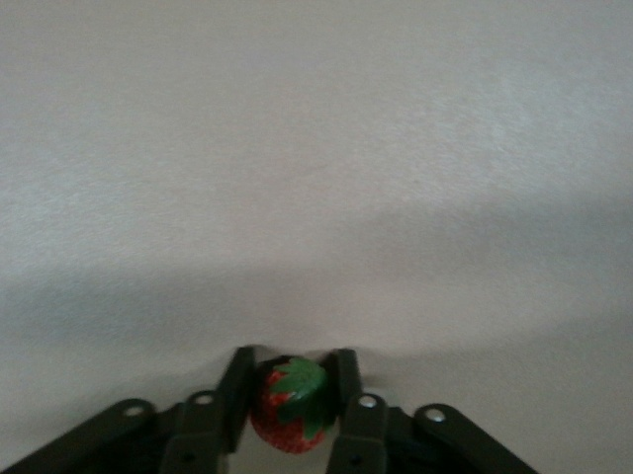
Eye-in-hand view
the strawberry width: 29 millimeters.
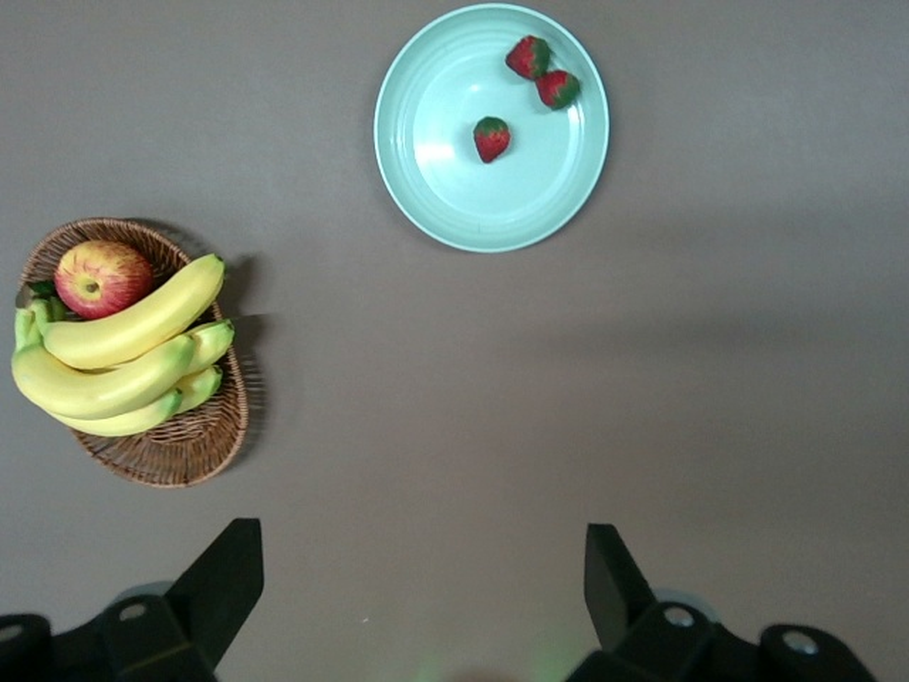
the red strawberry at (490, 134) width: 29 millimeters.
